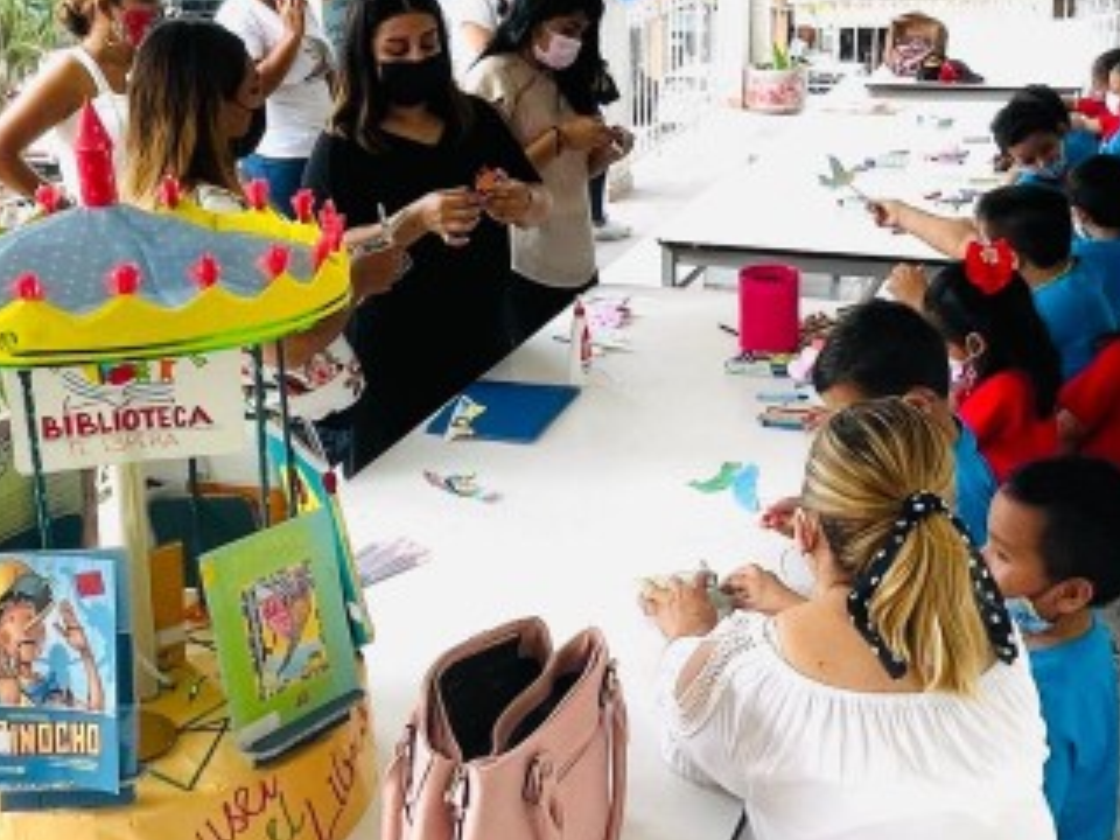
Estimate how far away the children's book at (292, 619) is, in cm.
147.4
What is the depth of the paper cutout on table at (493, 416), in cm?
278.9
